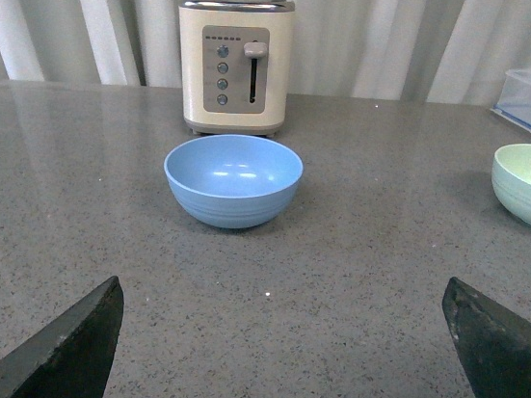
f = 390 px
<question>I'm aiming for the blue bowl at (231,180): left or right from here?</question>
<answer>left</answer>
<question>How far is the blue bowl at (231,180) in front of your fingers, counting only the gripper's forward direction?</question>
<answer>around 32.5 cm</answer>
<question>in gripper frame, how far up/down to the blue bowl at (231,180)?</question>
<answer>down 12.4 cm</answer>
